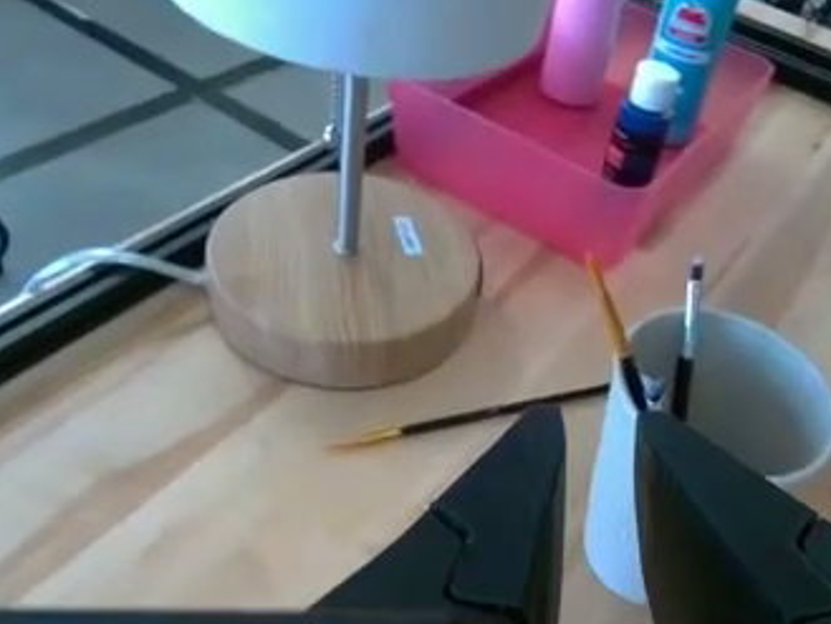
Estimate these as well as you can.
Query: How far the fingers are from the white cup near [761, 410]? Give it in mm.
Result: 235
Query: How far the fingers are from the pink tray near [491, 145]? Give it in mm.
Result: 407
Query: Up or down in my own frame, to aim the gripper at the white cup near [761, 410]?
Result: down
